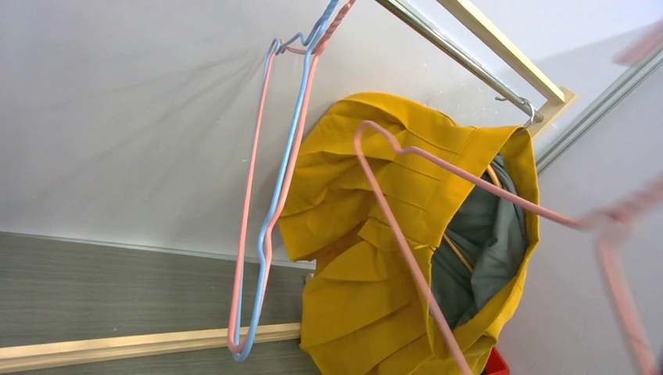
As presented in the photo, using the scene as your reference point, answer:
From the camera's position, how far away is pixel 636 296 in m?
0.71

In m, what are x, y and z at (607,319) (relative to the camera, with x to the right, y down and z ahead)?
(0.620, 0.290, 0.749)

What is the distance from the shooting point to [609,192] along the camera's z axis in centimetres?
73.8

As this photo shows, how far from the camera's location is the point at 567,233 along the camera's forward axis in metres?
0.80

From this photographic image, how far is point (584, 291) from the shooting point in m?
0.78

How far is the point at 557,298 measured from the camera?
2.703 feet

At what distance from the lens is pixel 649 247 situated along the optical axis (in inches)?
27.34

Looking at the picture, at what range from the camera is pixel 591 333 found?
77.1cm

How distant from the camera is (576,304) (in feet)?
2.60

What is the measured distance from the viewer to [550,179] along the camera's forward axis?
2.715 ft
